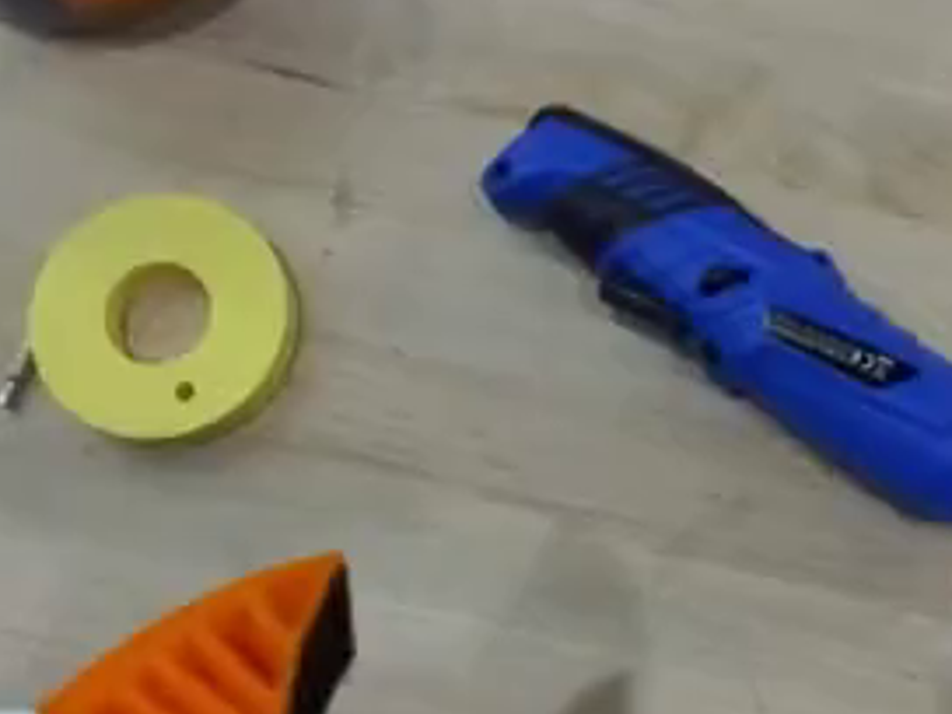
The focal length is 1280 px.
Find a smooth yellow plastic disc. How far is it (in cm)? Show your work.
Location: (155, 400)
Edge pixels: (29, 318), (295, 318)
Size in pixels = 295 - 29 = 266 px
Actual size ≈ 9.2 cm
Distance = focal length · actual size / size in pixels = 1280 · 9.2 / 266 = 44.3 cm
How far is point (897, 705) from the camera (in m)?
0.430
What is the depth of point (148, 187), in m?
0.465
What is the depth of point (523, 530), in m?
0.442
